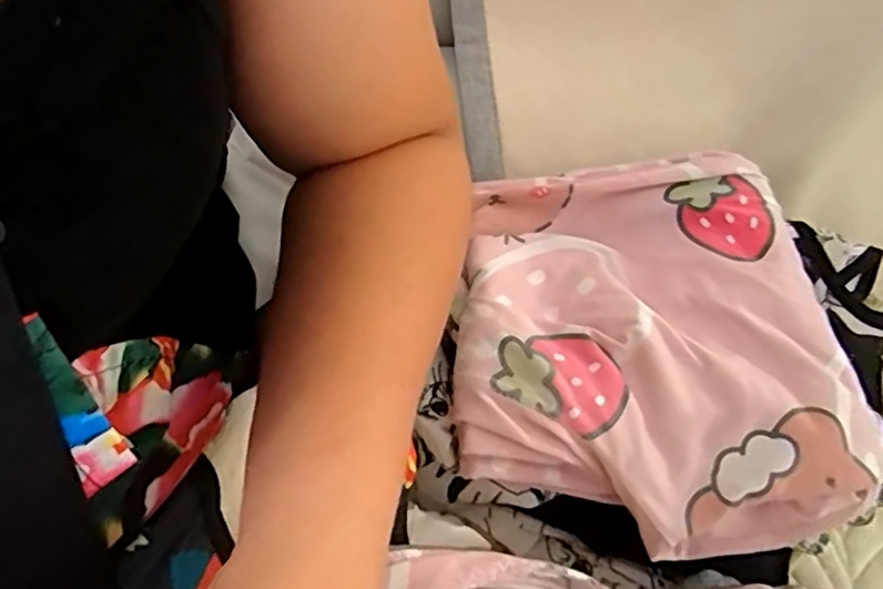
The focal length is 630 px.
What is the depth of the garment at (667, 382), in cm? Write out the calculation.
Edge pixels: (452, 422), (882, 422)
Physical span ≈ 24.1 cm
Apparent span = 882 - 452 = 430 px
Depth = focal length × physical span / apparent span = 630 × 24.1 / 430 = 35.3 cm
